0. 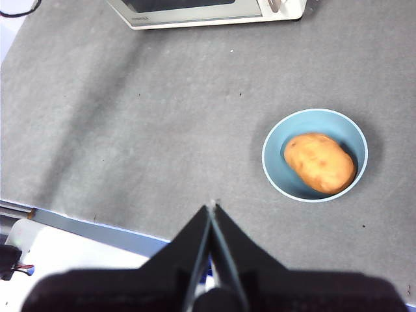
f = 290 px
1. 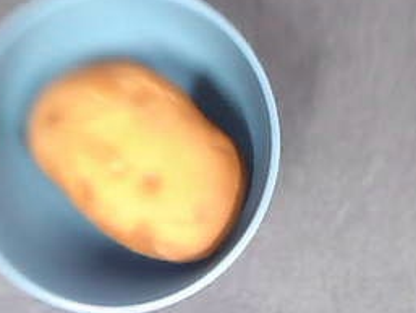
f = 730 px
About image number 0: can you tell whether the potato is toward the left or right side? Right
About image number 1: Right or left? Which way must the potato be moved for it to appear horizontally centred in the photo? Right
